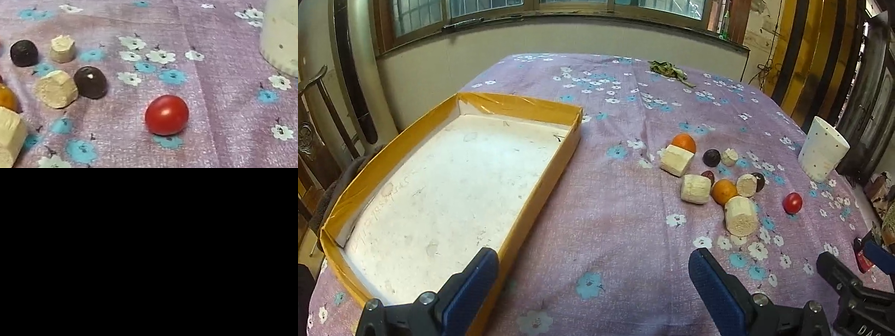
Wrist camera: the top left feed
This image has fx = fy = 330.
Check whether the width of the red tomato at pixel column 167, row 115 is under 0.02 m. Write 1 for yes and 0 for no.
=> 0
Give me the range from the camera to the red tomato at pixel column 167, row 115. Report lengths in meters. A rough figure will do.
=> 0.23 m
